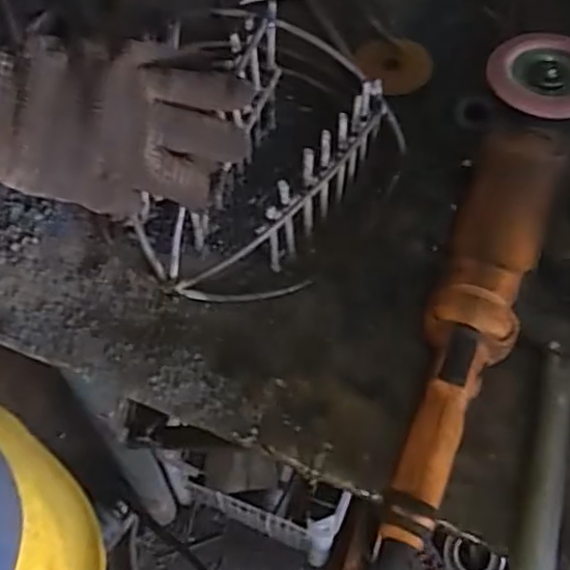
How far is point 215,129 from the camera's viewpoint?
1.386 ft

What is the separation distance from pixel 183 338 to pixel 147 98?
0.536 ft

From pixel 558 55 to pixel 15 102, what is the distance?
391mm

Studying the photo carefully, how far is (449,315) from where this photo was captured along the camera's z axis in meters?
0.43

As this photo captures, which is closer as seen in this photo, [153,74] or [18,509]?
[18,509]

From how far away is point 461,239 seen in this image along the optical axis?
0.45 meters

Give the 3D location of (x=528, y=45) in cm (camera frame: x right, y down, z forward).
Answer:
(19.1, -18.9, 49.8)

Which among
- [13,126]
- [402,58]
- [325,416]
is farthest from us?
[402,58]

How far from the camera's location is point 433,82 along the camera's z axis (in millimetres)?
584

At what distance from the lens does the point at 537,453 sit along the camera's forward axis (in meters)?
0.42

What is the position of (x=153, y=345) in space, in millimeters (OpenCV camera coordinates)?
(-87, 38, 468)

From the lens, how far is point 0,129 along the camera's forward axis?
37.9cm

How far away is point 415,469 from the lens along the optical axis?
393mm

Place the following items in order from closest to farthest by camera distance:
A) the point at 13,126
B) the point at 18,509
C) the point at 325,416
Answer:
the point at 18,509, the point at 13,126, the point at 325,416

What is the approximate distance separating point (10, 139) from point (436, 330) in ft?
0.92

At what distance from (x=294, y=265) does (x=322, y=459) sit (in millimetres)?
143

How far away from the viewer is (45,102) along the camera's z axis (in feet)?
1.25

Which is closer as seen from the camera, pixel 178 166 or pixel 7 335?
pixel 178 166

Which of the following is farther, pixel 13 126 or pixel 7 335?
pixel 7 335

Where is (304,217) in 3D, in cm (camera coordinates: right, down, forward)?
(1.4, -5.0, 47.9)

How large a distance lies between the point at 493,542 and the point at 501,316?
0.436 feet

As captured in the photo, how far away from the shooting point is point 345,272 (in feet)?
1.67

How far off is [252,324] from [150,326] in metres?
0.07
